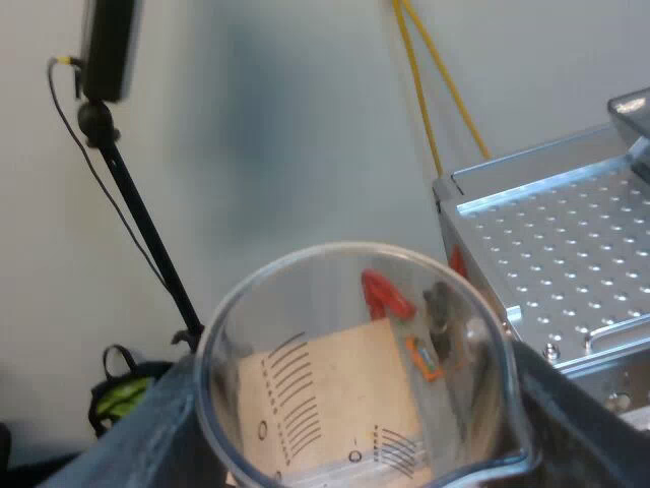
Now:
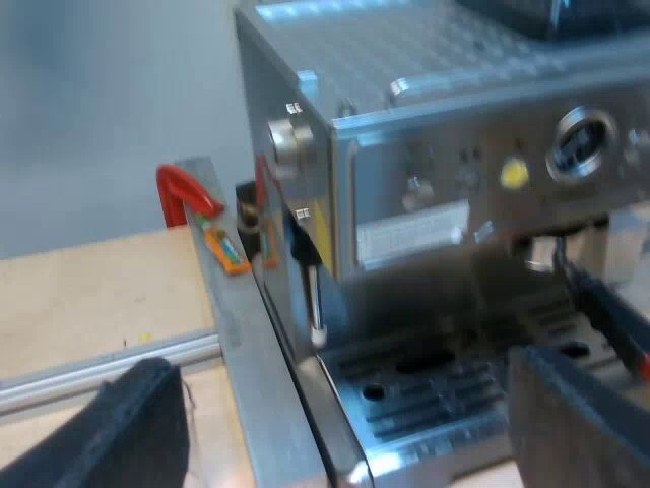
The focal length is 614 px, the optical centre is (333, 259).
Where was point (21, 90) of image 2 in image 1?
[240, 186]
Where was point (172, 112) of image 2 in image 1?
[362, 186]
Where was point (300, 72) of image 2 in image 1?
[506, 307]
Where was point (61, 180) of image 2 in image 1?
[274, 253]
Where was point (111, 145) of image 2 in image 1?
[312, 220]
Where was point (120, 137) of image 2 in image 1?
[319, 213]
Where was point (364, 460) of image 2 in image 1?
out of view
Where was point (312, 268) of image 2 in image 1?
hidden
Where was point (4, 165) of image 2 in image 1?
[230, 245]
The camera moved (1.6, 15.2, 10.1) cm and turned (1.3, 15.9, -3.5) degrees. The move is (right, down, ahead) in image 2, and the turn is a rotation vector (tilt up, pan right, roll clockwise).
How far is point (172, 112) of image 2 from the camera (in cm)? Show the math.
Match in image 1: (362, 186)
Lens distortion: small
Without the rotation = (362, 186) rotated by (-1.3, -15.9, 3.5) degrees = (193, 195)
Parallax in y = 195 − 112 = 83 px
Pixels from centre = 195 − 259 = -64 px
Depth = (focal length × move down − pixels from centre × move ahead) ÷ parallax = (614 × 15.2 − (-64) × 10.1) ÷ 83 = (9332.8 − (-646.4)) ÷ 83 = 9979.2 ÷ 83 = 120.2 cm
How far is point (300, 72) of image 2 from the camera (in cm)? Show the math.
Match in image 1: (506, 307)
Lens distortion: small
Without the rotation = (506, 307) rotated by (-1.3, -15.9, 3.5) degrees = (328, 324)
Parallax in y = 324 − 72 = 252 px
Pixels from centre = 324 − 259 = 65 px
Depth = (focal length × move down − pixels from centre × move ahead) ÷ parallax = (614 × 15.2 − 65 × 10.1) ÷ 252 = (9332.8 − 656.5) ÷ 252 = 8676.3 ÷ 252 = 34.4 cm
